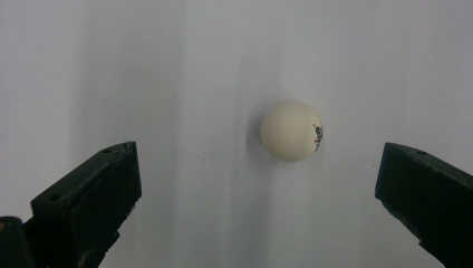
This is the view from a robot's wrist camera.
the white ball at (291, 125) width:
4 centimetres
